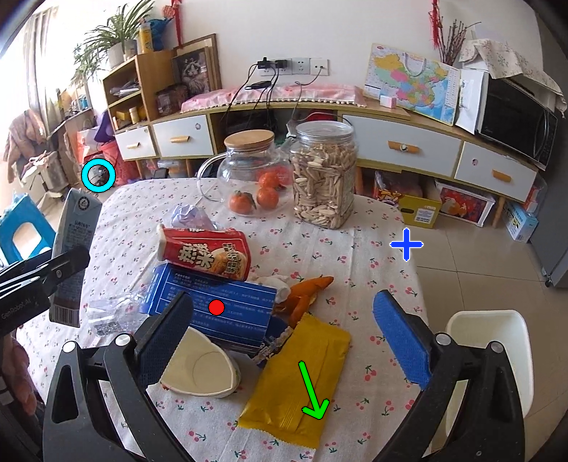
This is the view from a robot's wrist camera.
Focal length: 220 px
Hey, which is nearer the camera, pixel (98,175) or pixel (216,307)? Of pixel (98,175) and pixel (216,307), the shallower in depth is pixel (216,307).
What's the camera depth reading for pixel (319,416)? The distance between the camera and pixel (319,416) comes out to 14.6 cm.
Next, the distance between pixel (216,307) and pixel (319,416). The actual distance between pixel (216,307) and pixel (319,416) is close to 13.9 cm.
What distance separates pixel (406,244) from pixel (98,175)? Pixel (406,244) and pixel (98,175) are 211.8 cm apart.
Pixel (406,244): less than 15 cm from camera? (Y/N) N
